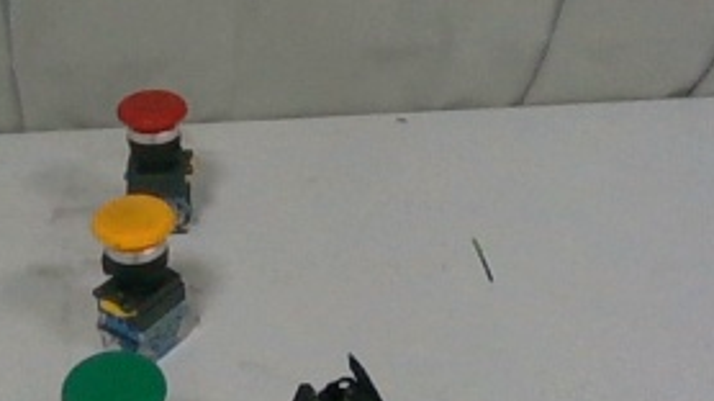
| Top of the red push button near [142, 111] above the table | 7.7 cm. |
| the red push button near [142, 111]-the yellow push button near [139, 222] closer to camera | The yellow push button. |
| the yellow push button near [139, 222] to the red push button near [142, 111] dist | 10.6 cm. |
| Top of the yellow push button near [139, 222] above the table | 7.7 cm. |
